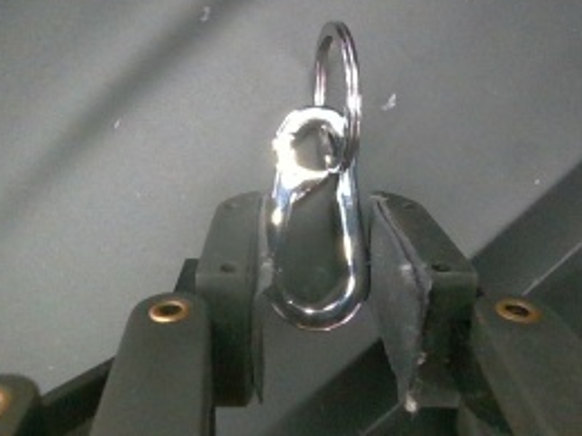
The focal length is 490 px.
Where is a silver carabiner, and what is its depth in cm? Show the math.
Pixel: (326, 313)
Edge pixels: (275, 178), (353, 175)
Size in the image = √((353 - 275)² + (178 - 175)²) = 78 px
Real size ≈ 1.5 cm
Depth = focal length × real size / size in the image = 490 × 1.5 / 78 = 9.4 cm
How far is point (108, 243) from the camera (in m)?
0.116
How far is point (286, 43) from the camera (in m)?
0.115
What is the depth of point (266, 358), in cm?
11.7
